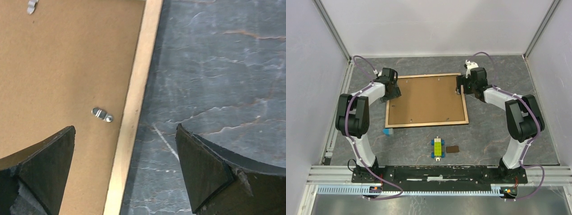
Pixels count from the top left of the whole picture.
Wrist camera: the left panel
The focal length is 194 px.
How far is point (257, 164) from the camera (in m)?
0.07
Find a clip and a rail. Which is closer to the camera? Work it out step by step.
Clip: at (102, 114), depth ~ 20.5 cm
Rail: at (135, 98), depth ~ 18.0 cm
Depths: 18.0 < 20.5
Closer to the camera: rail
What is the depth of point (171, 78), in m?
0.20
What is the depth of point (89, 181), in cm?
20.7
